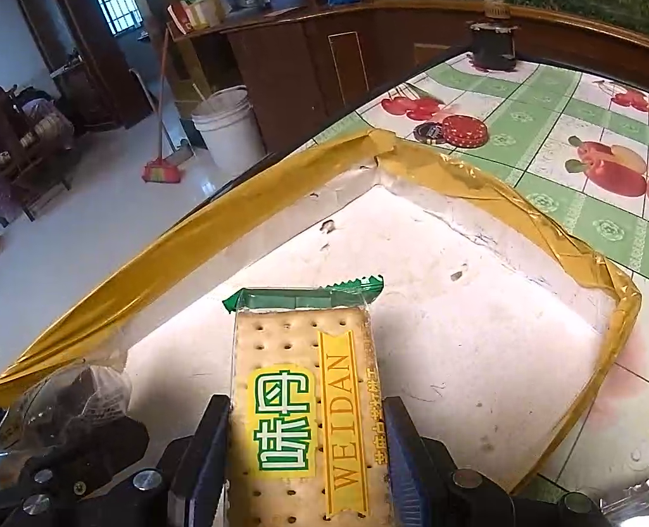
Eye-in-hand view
The box located at (484,313) sits 17.7 cm from the camera.
Measured point to point, the surface at (413,458) and the red tin lid located at (463,130) are 28.3 cm apart.
The red tin lid located at (463,130) lies at roughly 29.8 cm from the camera.
The Weidan cracker pack located at (304,433) has a depth from the camera of 10.1 cm.
The surface at (248,423) sits 10.4 cm from the camera.
The picture puts the surface at (603,75) at a depth of 38.5 cm.
From where the picture was taken, the surface at (199,34) is about 148.4 cm away.
From where the picture was taken, the surface at (525,412) is about 13.9 cm away.
